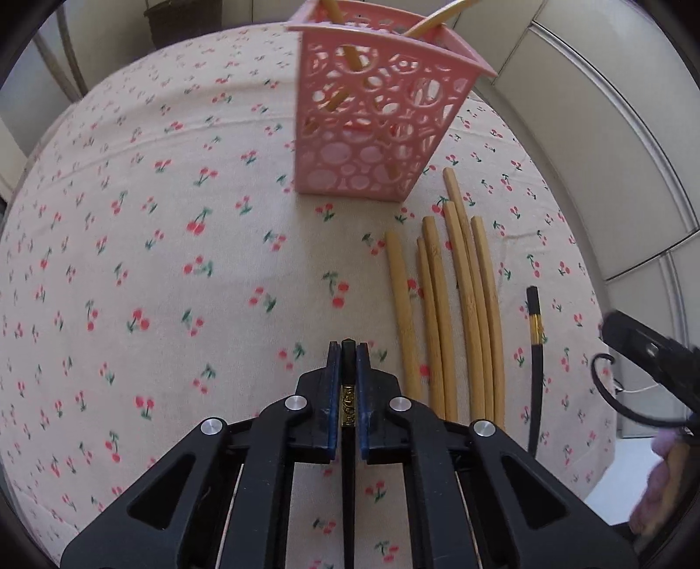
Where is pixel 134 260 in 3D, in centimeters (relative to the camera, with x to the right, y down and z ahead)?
(-12.5, -1.5, 11.9)

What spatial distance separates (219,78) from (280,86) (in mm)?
64

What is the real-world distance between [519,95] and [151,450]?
3.424 feet

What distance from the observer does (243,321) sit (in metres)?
0.12

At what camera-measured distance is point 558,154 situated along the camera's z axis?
510mm

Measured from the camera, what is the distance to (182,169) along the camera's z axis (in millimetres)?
142

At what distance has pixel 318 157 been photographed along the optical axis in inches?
4.70

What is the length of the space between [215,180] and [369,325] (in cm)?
12.6

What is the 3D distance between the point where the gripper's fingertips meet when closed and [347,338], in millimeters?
9

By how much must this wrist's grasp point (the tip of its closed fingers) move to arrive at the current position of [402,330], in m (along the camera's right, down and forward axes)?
(0.026, -0.013, 0.001)

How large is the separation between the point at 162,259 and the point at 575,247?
1.066 ft

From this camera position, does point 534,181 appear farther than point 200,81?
Yes

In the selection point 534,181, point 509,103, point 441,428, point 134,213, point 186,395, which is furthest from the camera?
point 509,103

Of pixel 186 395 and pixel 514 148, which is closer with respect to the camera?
pixel 186 395

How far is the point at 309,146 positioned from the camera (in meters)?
0.11

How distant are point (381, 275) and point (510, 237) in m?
0.11

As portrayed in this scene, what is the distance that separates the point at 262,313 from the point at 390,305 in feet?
0.21

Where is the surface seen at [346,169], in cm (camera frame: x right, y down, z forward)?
(-0.2, -5.9, 12.8)

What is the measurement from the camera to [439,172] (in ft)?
0.58

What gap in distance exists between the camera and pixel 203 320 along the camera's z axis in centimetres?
11.9

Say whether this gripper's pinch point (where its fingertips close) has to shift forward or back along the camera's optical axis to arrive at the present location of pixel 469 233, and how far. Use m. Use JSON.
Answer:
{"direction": "forward", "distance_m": 0.028}

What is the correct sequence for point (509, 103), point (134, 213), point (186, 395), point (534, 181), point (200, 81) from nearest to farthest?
point (186, 395) < point (134, 213) < point (200, 81) < point (534, 181) < point (509, 103)

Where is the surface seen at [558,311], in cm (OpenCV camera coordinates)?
(15.8, 2.0, 15.9)

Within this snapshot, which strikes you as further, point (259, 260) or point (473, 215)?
point (473, 215)

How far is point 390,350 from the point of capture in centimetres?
13.0

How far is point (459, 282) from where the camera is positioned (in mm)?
147

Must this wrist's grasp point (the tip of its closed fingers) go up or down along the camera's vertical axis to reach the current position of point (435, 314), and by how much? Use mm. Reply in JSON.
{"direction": "up", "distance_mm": 20}
